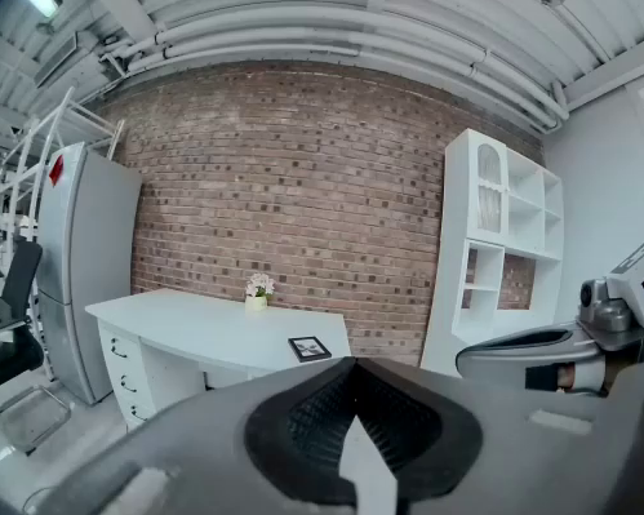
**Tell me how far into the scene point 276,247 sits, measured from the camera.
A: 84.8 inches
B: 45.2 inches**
B

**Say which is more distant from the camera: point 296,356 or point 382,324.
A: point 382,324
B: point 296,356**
A

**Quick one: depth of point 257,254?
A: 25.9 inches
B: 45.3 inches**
B

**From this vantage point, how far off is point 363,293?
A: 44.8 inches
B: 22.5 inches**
A

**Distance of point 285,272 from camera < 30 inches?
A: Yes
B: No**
B

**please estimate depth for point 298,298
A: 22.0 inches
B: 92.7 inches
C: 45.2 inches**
C

